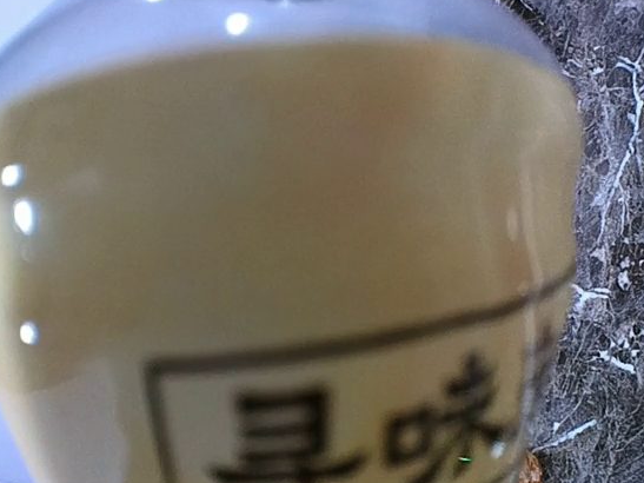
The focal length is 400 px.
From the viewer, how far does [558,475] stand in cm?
27.9

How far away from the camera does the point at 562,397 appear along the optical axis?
1.007 feet

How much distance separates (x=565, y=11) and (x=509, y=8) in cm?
10.8

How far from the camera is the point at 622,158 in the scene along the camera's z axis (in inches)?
12.01

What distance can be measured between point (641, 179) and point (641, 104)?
78 mm

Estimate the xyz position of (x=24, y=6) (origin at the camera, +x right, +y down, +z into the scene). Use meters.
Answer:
(-0.416, -0.339, 0.394)

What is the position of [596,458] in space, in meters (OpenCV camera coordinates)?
(0.237, 0.182, 0.255)

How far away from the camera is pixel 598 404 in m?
0.272

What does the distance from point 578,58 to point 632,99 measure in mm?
95

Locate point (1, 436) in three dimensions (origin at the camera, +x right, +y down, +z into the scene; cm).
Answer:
(-46.9, 28.6, 41.3)

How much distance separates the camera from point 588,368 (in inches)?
11.55

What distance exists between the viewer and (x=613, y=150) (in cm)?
31.5

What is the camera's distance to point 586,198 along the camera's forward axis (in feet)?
1.102

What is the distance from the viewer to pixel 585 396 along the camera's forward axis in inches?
11.26

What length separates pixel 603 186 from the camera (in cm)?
32.1
